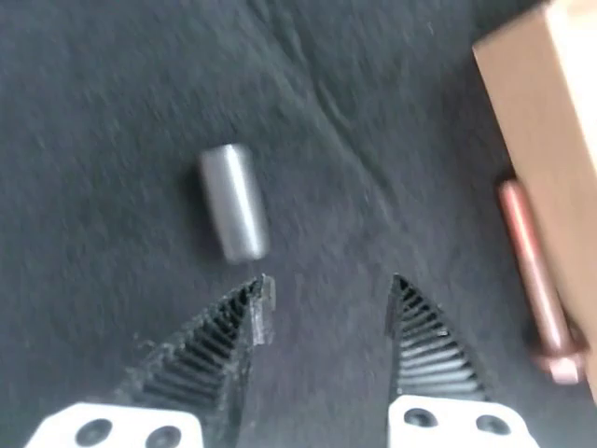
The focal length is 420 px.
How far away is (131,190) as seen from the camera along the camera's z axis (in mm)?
155

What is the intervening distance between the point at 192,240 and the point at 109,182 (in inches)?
1.42

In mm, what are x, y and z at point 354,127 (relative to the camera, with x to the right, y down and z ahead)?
(23, -34, 160)

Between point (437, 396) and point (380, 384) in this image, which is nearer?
point (437, 396)

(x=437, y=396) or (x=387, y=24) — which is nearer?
(x=437, y=396)

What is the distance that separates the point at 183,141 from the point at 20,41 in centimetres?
6.4

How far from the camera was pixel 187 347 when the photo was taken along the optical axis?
0.098 meters

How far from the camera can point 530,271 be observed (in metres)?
0.168

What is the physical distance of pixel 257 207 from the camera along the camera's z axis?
15.1 centimetres

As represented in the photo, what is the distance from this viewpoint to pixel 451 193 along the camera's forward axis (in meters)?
0.166

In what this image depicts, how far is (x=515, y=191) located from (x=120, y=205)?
0.149m

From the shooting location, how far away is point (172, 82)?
15.2cm

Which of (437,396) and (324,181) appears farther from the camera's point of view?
(324,181)

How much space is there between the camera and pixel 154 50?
0.493 ft

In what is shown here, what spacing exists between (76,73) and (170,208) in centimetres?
5.7

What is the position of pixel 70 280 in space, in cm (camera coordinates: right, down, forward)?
(-8.2, 2.3, 15.6)

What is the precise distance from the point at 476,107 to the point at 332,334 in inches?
4.12

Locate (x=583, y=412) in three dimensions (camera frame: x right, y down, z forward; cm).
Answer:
(12.3, 8.3, 18.0)

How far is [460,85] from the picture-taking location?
6.42 inches

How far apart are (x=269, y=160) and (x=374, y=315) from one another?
0.243 ft

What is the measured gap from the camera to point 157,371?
90 millimetres
